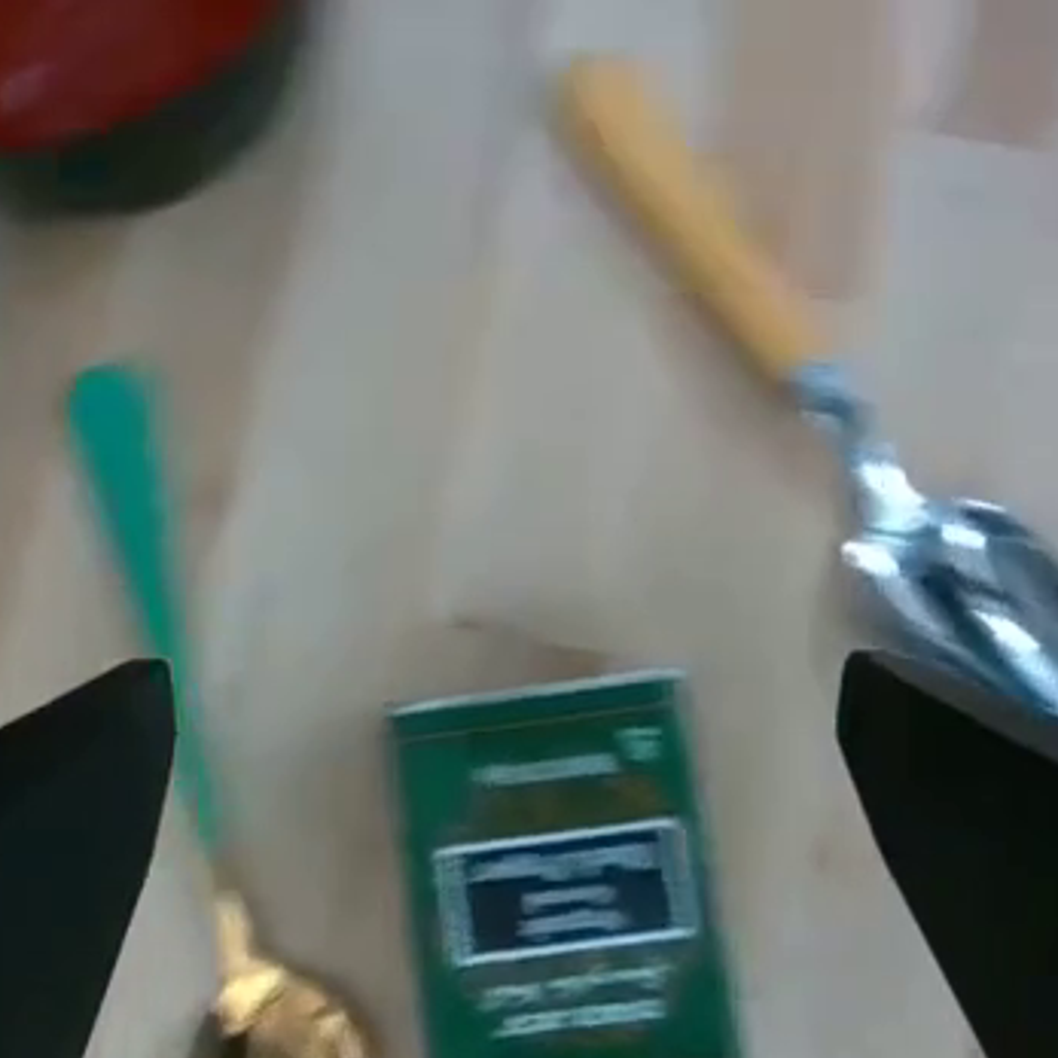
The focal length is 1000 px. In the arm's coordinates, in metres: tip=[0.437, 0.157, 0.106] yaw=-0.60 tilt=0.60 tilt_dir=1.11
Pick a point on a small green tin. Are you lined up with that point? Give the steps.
Small green tin: at (559, 885)
Spot straight below the gripper: (534, 742)
Offset right in the picture ≈ 0.004 m
Offset up in the picture ≈ -0.026 m
Picture right, in the arm's axes = (cos(yaw), sin(yaw)) = (cos(-0.60), sin(-0.60)) = (0.825, -0.565)
Picture up, in the arm's axes = (-sin(yaw), cos(yaw)) = (0.565, 0.825)
Move = offset right * picture right + offset up * picture up = 0.004 * (0.825, -0.565) + (-0.026) * (0.565, 0.825) = (-0.011, -0.024) m
Goal = tip + move = (0.437, 0.157) + (-0.011, -0.024) = (0.426, 0.133) m
Length of the move = sqrt((-0.011)^2 + (-0.024)^2) = 0.026 m
Lined up (within 0.02 m)? 0.026 >= 0.02, so no
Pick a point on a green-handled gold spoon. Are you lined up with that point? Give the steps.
Green-handled gold spoon: at (282, 1047)
Spot straight below the gripper: (534, 742)
Offset right in the picture ≈ -0.049 m
Offset up in the picture ≈ -0.058 m
Picture right, in the arm's axes = (cos(yaw), sin(yaw)) = (cos(-0.60), sin(-0.60)) = (0.825, -0.565)
Picture up, in the arm's axes = (-sin(yaw), cos(yaw)) = (0.565, 0.825)
Move = offset right * picture right + offset up * picture up = -0.049 * (0.825, -0.565) + (-0.058) * (0.565, 0.825) = (-0.073, -0.020) m
Goal = tip + move = (0.437, 0.157) + (-0.073, -0.020) = (0.364, 0.137) m
Length of the move = sqrt((-0.073)^2 + (-0.020)^2) = 0.076 m
Lined up (within 0.02 m)? 0.076 >= 0.02, so no
